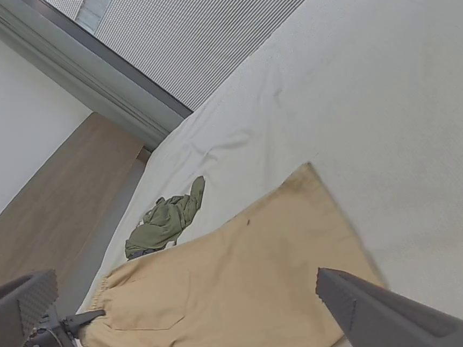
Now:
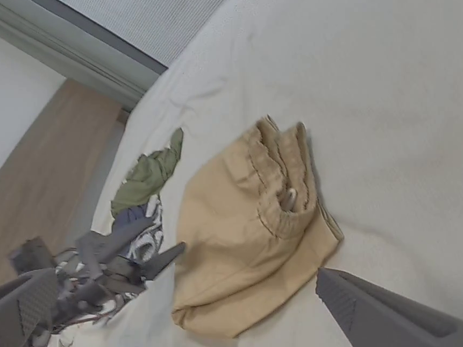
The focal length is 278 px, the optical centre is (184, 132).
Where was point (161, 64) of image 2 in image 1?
[186, 108]
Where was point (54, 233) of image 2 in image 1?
[64, 264]
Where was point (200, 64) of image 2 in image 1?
[224, 112]
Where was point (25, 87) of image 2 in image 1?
[51, 116]
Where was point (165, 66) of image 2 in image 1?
[190, 110]
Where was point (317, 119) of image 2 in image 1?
[339, 184]
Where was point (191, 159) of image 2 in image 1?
[211, 210]
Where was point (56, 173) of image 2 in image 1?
[72, 203]
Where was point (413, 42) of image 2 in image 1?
[436, 113]
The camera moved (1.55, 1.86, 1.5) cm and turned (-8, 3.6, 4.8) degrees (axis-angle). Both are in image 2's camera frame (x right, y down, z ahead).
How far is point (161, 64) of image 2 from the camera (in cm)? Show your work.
Match in image 1: (186, 108)
Lens distortion: small
Corrected for the turn = (186, 108) rotated by (8, -3.6, -4.8) degrees = (165, 69)
Disparity in y = 69 − 64 = 5 px, too small to triangulate
Depth ≈ 186.3 cm
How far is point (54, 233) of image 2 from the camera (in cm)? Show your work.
Match in image 1: (64, 264)
Lens distortion: too large to triangulate
Depth ≈ 109.4 cm
